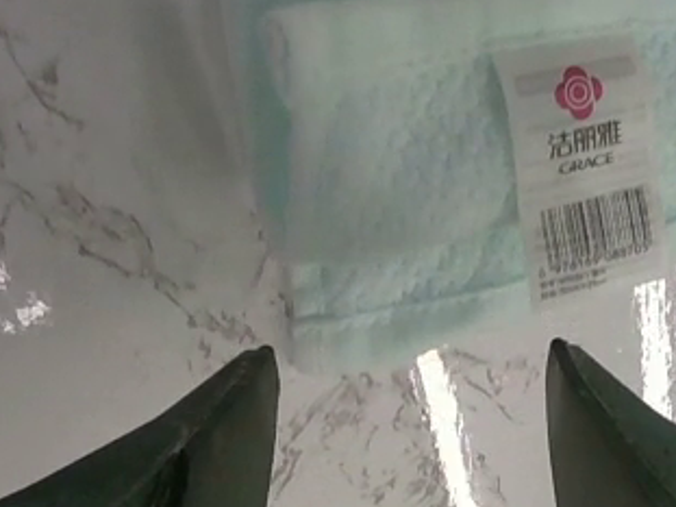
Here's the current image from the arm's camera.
Need depth of pixel [527, 325] from the camera.
20.1 centimetres.
Need depth of pixel [16, 288] from the camera.
15.8 centimetres.
Need depth of pixel [566, 151] from the camera.
15.9 centimetres.
